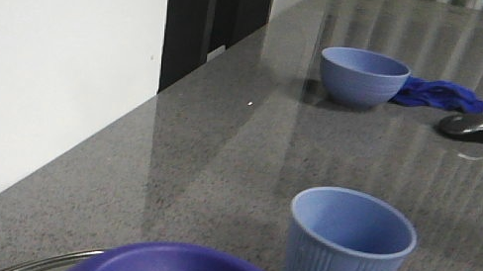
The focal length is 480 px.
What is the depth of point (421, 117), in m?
0.820
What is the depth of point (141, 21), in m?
0.626
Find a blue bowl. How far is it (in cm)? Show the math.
Pixel: (360, 78)
Opposite edges: (321, 71), (400, 86)
Span in pixels = √((400 - 321)² + (86 - 71)²) = 80 px
Physical span ≈ 12.4 cm
Depth = focal length · physical span / span in pixels = 480 · 12.4 / 80 = 74.4 cm
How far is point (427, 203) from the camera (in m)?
0.576
